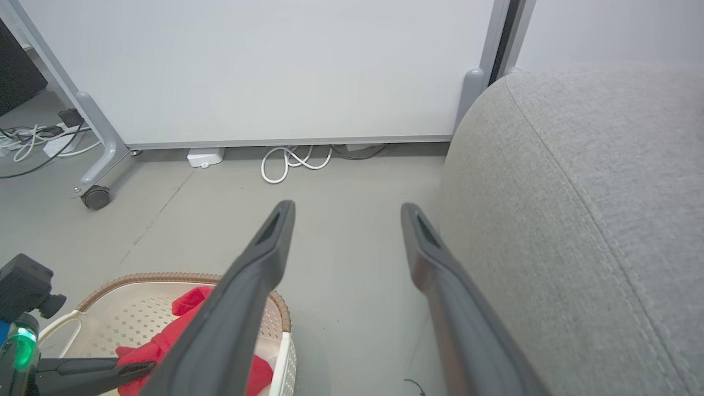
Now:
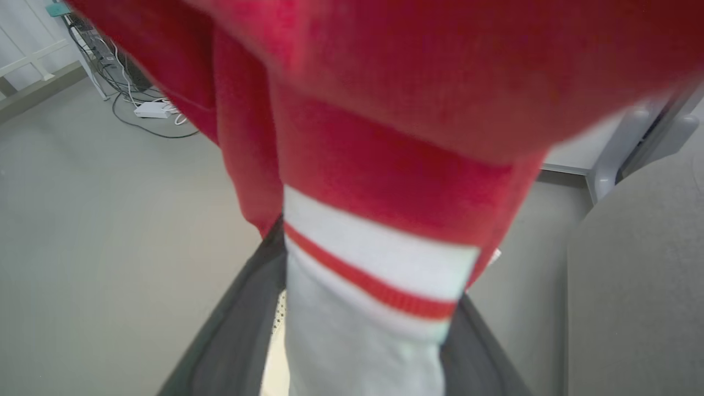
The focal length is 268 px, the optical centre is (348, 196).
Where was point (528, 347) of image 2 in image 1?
[428, 310]
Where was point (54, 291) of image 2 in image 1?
out of view
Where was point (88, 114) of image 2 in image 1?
out of view
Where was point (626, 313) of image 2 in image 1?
[481, 229]
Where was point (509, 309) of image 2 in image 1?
[405, 277]
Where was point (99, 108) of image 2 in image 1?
out of view
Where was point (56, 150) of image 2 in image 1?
out of view
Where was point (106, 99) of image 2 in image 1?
out of view
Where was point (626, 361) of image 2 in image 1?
[490, 278]
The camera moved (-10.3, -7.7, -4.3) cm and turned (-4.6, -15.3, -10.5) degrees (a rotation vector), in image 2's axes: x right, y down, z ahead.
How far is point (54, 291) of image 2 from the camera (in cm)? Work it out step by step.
Match in image 1: out of view, so can't triangulate
Depth ≈ 68.1 cm
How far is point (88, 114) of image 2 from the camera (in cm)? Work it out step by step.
Match in image 1: out of view, so can't triangulate
Depth ≈ 145.0 cm
